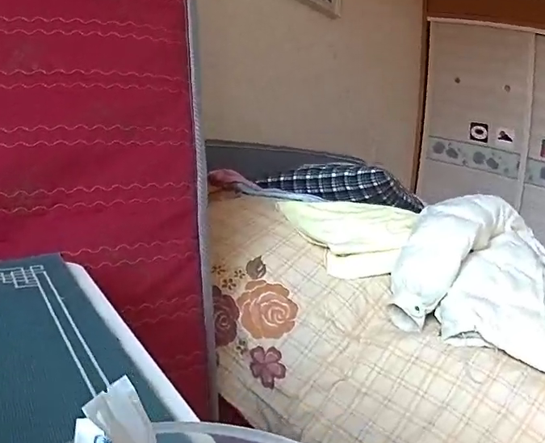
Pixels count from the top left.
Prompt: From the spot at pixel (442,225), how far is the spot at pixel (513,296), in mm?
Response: roughly 204mm

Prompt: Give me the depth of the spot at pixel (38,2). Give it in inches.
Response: roughly 28.3in

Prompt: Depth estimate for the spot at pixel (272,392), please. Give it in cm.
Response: roughly 92.2cm

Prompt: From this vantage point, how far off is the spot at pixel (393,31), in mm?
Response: roughly 3083mm

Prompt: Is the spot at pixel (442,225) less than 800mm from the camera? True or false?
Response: false

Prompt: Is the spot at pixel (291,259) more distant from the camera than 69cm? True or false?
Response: true

